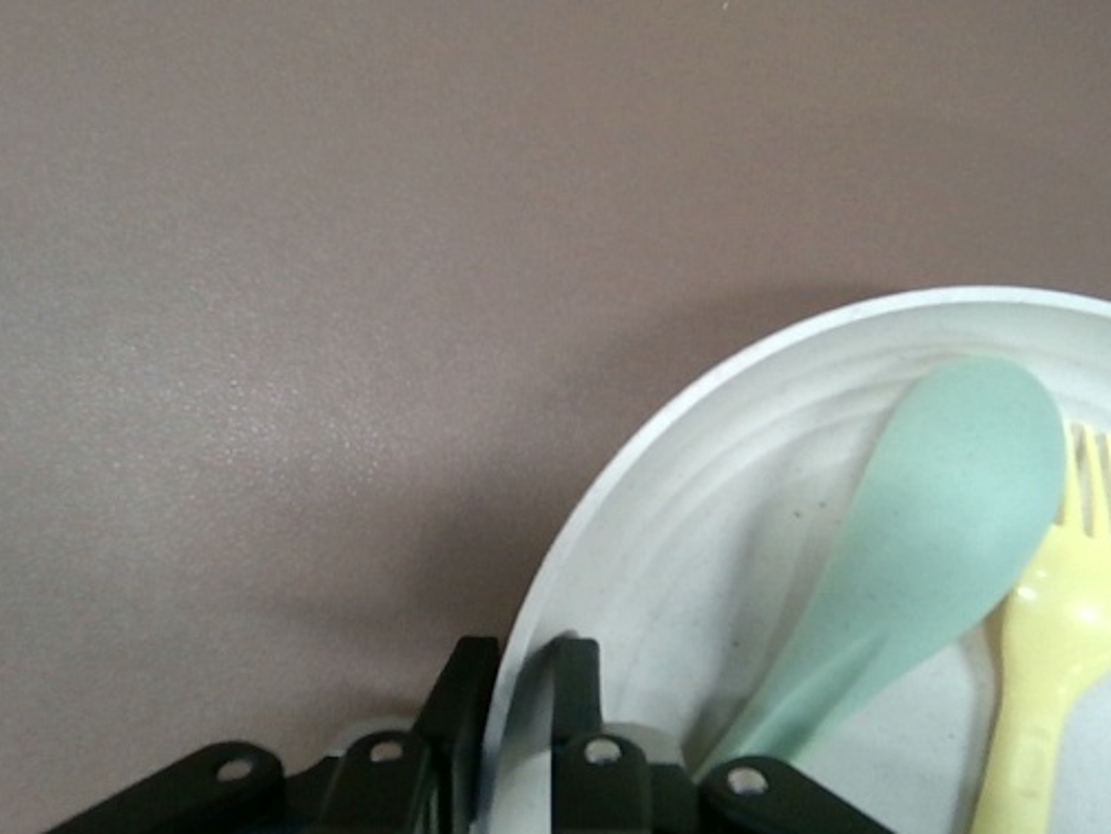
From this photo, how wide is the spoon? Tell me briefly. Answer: Just about 2.9 cm.
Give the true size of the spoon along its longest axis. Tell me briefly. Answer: It's 7.9 cm long.
